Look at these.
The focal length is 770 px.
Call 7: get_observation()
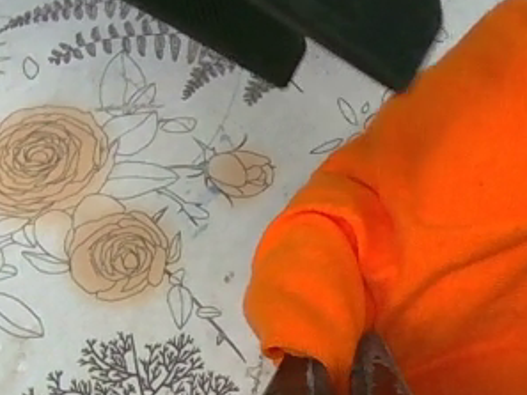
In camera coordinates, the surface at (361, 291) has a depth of 14 centimeters.
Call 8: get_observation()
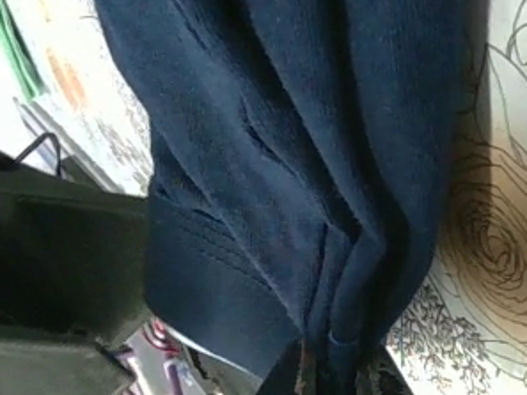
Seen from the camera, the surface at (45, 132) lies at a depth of 60 centimeters.
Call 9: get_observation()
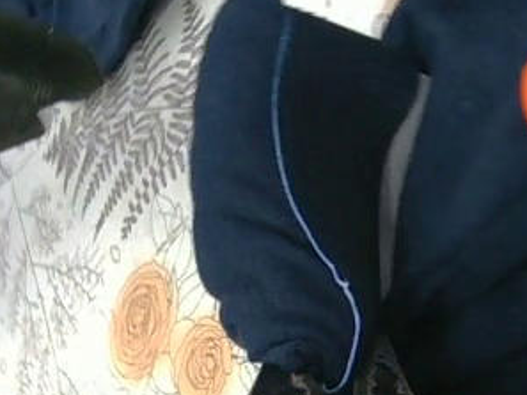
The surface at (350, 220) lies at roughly 13 centimeters from the camera.
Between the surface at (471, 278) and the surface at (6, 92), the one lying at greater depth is the surface at (6, 92).
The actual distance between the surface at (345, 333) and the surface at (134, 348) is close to 15 centimeters.
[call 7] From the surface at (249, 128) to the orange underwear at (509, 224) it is 11 centimeters.
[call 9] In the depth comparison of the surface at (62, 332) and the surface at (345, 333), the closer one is the surface at (345, 333).
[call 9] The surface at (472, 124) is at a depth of 13 centimeters.
